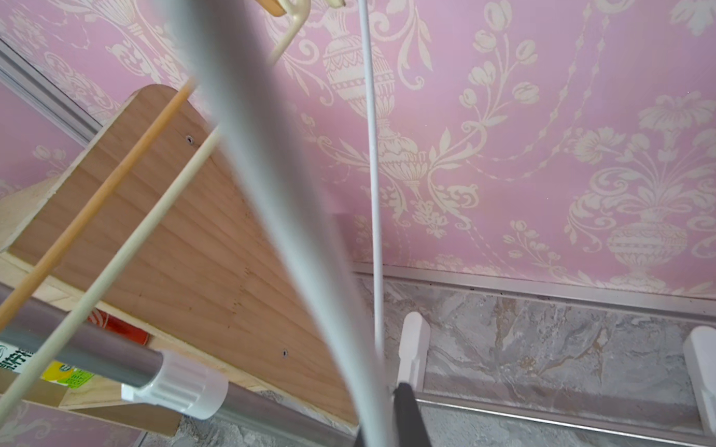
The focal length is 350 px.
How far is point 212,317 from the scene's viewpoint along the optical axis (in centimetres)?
35.1

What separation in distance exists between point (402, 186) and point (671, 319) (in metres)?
0.396

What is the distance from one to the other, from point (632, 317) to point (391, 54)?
46.1 centimetres

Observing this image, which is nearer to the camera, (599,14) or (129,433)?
(599,14)

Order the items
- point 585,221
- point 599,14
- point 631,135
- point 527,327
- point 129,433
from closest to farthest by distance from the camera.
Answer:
point 599,14, point 631,135, point 585,221, point 527,327, point 129,433

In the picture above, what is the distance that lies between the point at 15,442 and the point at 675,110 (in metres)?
1.019

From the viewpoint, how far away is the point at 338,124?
0.440 metres

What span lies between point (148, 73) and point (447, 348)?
586mm

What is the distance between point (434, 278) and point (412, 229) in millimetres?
118

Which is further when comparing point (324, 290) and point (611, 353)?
point (611, 353)

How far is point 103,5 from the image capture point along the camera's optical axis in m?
0.433

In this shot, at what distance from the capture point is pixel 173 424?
715mm

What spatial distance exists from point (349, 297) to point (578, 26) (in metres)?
0.299

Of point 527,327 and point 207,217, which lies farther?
point 527,327

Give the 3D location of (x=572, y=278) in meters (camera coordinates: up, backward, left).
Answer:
(-0.078, -0.516, -0.332)

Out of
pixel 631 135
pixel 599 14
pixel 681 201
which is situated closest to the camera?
pixel 599 14

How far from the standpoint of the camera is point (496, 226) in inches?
19.00

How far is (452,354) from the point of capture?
0.548 metres

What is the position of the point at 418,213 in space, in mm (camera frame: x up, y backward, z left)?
(16, -530, -95)

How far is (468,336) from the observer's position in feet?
1.808

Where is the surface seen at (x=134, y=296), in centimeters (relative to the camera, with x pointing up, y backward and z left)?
(-5.2, -29.0, 17.3)

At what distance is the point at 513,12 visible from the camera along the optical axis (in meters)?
0.259

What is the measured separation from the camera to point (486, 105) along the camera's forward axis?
1.103 ft
